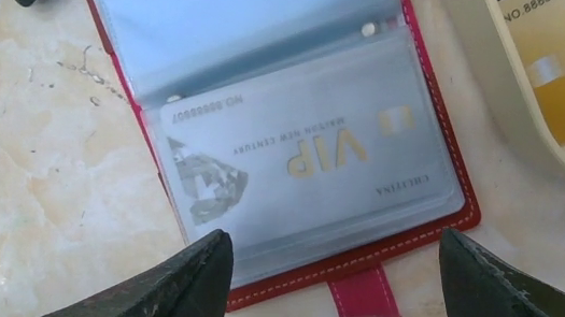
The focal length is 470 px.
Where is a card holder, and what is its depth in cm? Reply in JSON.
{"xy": [254, 14], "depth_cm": 15.2}
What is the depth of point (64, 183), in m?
0.169
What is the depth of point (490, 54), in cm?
13.3
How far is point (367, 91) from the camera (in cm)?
15.4
